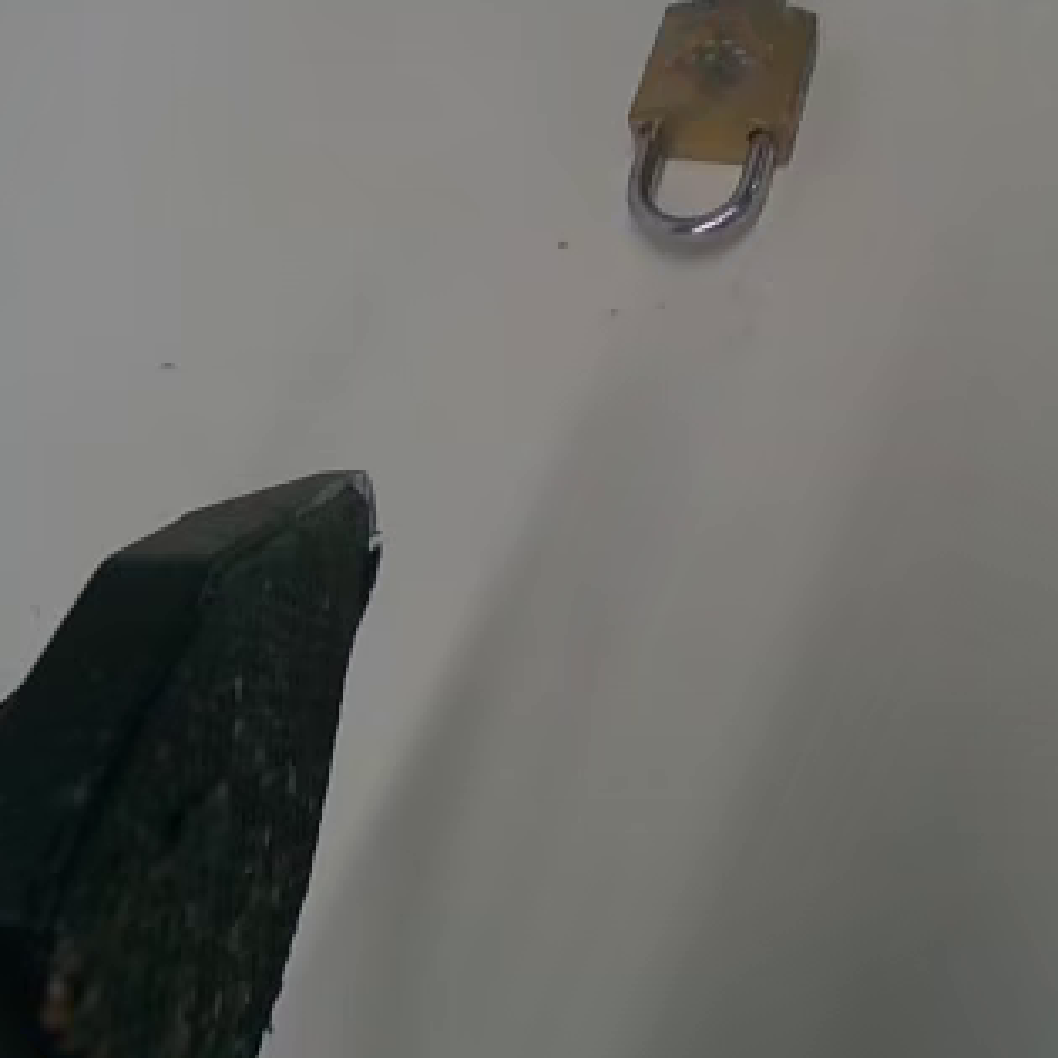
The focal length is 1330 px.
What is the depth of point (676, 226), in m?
0.184
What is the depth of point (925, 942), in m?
0.134
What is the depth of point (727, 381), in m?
0.172
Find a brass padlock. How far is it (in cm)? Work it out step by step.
Location: (730, 68)
Edge pixels: (642, 77), (799, 117)
Size in the image = sqrt((799 - 642)^2 + (117 - 77)^2) = 162 px
Real size ≈ 2.3 cm
Distance from the camera = focal length * real size / size in the image = 1330 * 2.3 / 162 = 18.9 cm
